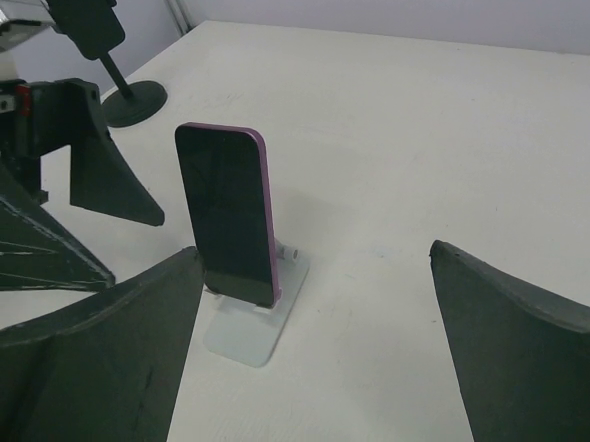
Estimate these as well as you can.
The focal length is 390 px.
### From the TCP, which is closer: the phone stand seen at (243, 332) or the purple case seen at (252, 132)? Tell me briefly.
Should be the purple case.

